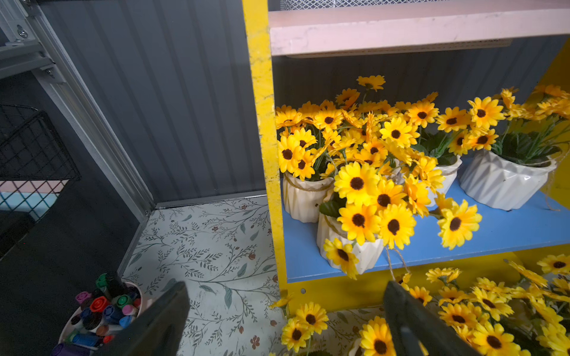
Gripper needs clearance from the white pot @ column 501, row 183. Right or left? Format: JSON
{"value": "left"}
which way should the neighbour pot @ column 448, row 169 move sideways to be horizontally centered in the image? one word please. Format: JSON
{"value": "left"}
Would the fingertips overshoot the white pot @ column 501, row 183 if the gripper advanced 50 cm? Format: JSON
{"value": true}
